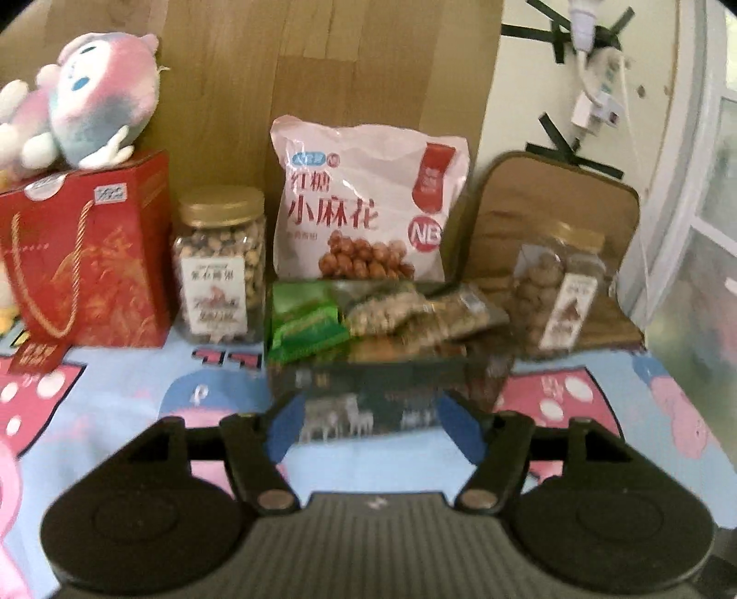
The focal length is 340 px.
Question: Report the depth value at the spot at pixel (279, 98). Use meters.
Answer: 0.31

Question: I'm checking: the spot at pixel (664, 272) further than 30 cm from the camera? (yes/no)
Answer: Yes

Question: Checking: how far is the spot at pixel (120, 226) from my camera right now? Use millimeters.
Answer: 233

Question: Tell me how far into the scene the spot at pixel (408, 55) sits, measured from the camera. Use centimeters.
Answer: 31

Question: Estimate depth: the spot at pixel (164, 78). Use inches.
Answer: 10

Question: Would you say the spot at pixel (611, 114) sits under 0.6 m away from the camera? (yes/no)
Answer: Yes

